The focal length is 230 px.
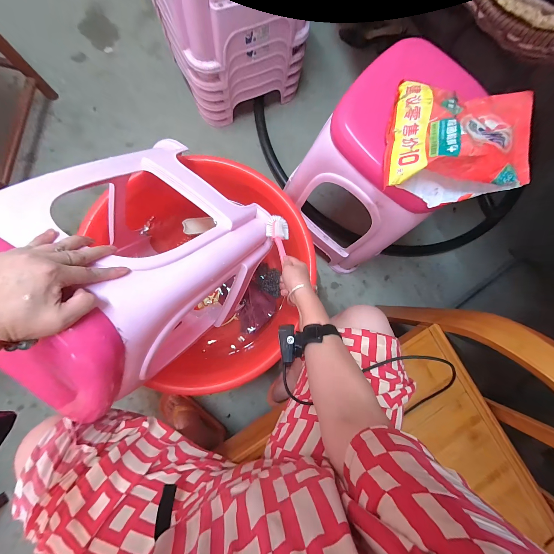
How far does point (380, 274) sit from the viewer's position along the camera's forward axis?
895mm

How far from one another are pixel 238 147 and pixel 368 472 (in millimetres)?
995

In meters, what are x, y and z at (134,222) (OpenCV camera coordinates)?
(-0.430, -0.163, 0.701)

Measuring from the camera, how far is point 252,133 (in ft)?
2.935

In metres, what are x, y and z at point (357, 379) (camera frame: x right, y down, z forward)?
(0.117, 0.148, 0.337)

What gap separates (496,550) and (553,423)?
2.424 ft

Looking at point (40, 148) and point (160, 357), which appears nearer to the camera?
point (160, 357)

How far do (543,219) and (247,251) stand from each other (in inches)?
60.78

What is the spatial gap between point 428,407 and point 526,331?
23.9cm

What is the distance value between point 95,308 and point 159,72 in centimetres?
104.4

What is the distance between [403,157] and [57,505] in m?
0.745

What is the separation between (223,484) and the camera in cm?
33.7

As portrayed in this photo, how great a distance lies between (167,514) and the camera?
1.098ft

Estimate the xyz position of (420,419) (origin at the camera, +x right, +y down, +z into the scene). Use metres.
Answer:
(0.312, 0.311, 0.508)

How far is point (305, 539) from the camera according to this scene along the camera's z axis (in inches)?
7.51

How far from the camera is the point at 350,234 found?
811mm

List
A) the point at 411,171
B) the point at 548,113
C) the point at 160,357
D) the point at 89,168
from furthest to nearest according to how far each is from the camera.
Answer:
the point at 548,113 → the point at 160,357 → the point at 89,168 → the point at 411,171

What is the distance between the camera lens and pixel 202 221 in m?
0.786

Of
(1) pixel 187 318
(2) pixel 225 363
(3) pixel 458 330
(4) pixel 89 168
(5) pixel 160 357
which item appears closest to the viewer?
(4) pixel 89 168

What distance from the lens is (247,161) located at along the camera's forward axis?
35.27 inches

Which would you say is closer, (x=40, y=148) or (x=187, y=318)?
(x=187, y=318)

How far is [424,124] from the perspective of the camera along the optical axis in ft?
1.310

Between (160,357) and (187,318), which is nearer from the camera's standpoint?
(160,357)
